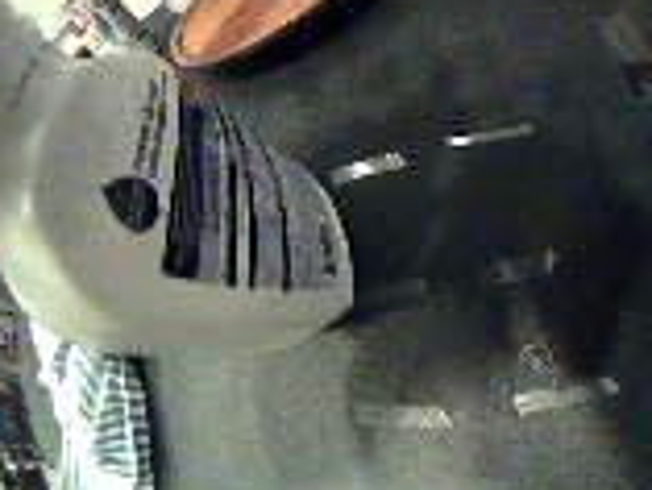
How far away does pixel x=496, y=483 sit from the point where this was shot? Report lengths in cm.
Pixel x=496, y=483 sits about 11.4 cm away.
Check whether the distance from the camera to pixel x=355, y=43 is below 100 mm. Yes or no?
No.
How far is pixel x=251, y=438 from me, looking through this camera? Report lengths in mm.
Roughly 187 mm from the viewpoint.
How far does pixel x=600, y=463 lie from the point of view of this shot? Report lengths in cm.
That's 9.0 cm.
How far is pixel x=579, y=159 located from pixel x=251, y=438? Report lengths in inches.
roughly 9.9 in
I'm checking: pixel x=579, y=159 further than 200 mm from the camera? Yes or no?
No.
